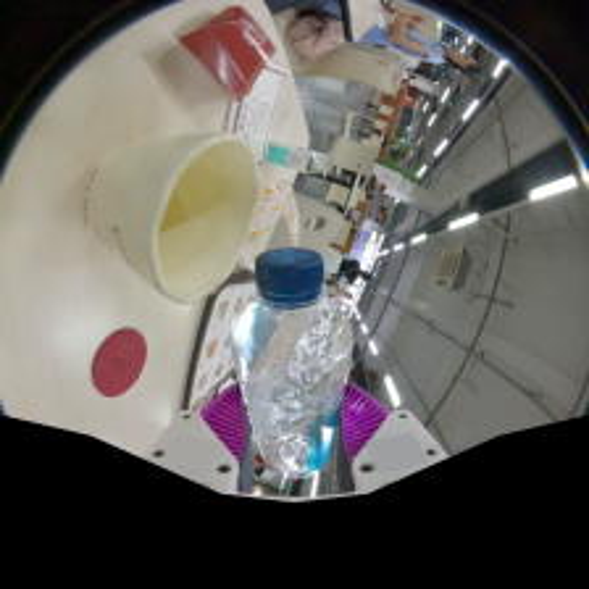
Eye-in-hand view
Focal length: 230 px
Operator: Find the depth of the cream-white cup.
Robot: 144 mm
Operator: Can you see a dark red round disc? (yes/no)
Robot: yes
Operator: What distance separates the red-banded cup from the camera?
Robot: not in view
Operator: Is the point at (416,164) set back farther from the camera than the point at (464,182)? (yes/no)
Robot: yes
